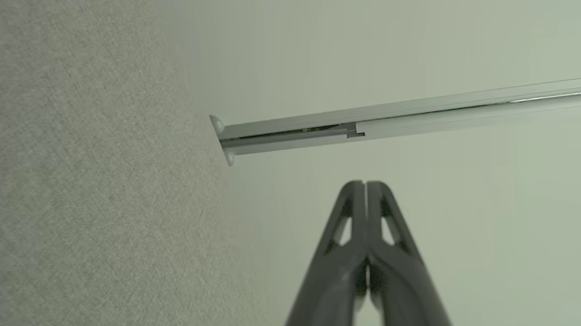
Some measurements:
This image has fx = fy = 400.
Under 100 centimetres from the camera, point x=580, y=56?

Yes

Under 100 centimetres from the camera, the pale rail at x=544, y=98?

Yes

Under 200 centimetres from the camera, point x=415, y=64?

Yes

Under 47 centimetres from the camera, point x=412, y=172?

No

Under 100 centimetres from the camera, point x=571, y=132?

Yes

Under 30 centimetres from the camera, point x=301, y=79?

No

